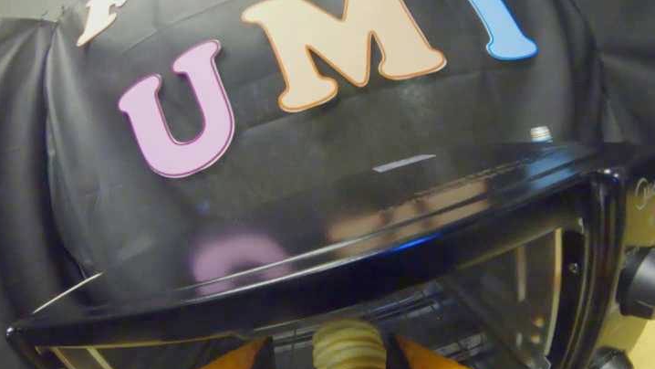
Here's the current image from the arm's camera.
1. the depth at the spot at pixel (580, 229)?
Around 8 centimetres.
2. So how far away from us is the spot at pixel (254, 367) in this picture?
Around 10 centimetres.
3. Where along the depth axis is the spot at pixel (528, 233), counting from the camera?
Around 7 centimetres.
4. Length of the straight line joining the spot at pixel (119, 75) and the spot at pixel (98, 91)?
Around 9 centimetres.
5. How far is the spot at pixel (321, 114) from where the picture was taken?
Around 55 centimetres.
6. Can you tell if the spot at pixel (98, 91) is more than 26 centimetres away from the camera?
Yes.
